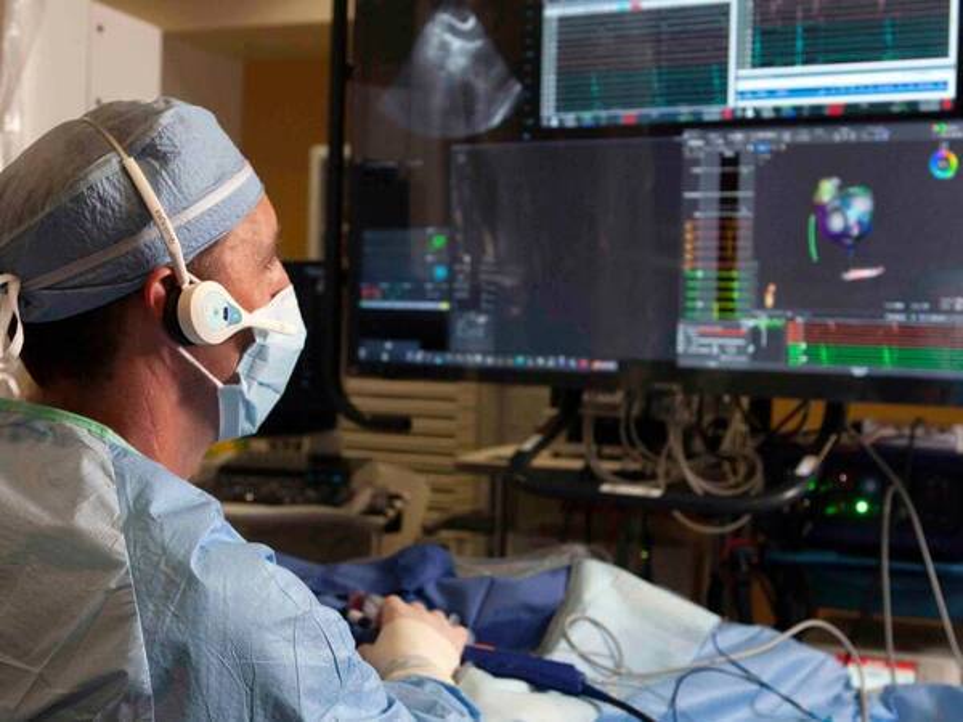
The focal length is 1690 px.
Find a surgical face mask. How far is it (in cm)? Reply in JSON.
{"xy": [259, 369], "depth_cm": 138.1}
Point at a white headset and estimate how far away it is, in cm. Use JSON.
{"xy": [191, 292], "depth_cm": 125.8}
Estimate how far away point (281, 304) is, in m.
1.383
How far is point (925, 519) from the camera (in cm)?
170.6
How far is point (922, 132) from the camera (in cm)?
168.6
